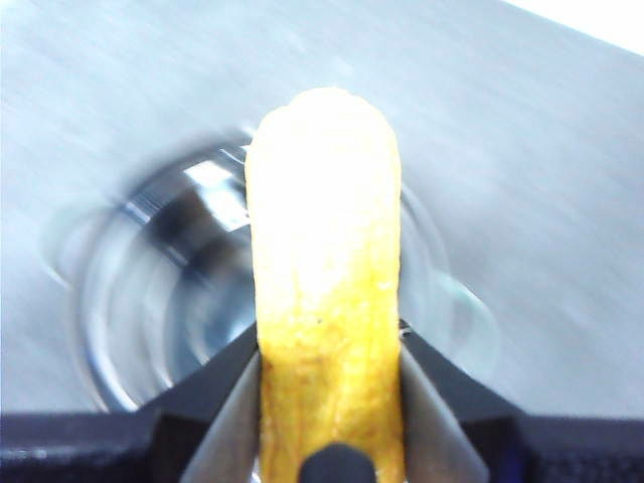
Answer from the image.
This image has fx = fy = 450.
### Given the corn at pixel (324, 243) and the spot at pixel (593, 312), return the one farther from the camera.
The spot at pixel (593, 312)

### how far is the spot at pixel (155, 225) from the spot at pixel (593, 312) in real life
0.38 m

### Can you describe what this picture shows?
A gripper holds a long yellow object that looks like corn above a blurry, shiny round pot or bowl with handles.

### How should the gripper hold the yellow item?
Gently but firmly, around its sides.

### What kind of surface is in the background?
It is a plain, greyish surface.

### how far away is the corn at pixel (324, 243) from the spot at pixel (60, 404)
0.39 m

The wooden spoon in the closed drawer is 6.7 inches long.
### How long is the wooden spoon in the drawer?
The wooden spoon is 6.7 inches long.

